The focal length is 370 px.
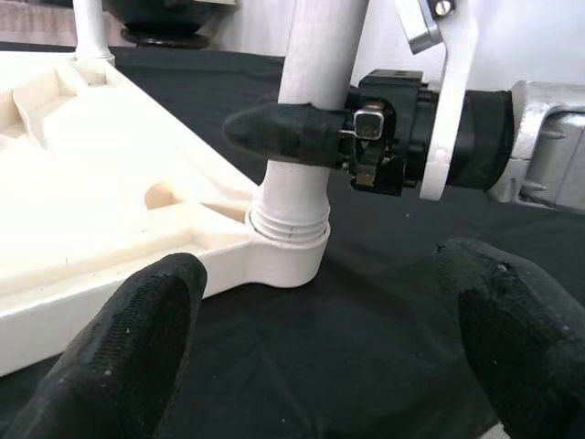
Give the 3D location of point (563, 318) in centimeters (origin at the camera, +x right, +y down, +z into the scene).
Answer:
(4.5, 1.6, 6.2)

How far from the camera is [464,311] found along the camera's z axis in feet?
0.27

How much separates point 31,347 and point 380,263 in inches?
8.37

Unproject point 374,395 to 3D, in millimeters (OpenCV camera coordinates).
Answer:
(40, 87, 184)

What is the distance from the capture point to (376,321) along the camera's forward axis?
0.740ft

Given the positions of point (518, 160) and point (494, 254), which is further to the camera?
point (518, 160)

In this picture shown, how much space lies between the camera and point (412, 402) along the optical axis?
0.18 m

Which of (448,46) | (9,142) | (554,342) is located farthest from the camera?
(9,142)

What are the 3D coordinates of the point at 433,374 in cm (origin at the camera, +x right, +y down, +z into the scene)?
(7.5, 8.3, 19.8)

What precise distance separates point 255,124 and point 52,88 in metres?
0.35

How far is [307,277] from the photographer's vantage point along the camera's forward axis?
0.770 ft

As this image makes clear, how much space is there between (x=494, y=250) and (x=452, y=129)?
9.0 centimetres

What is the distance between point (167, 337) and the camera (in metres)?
0.07

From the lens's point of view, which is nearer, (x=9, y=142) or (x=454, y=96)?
(x=454, y=96)

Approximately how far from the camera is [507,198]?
0.17 m

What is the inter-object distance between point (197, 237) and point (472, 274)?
0.17m

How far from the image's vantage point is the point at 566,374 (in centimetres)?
5.7

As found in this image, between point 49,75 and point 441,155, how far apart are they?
0.44 meters

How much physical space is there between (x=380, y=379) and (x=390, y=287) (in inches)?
2.92

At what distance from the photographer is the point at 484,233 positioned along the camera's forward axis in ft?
1.10

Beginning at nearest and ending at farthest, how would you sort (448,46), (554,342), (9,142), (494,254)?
(554,342), (494,254), (448,46), (9,142)

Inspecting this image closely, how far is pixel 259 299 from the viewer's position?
22.7 centimetres

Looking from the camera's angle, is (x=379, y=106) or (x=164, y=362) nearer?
(x=164, y=362)
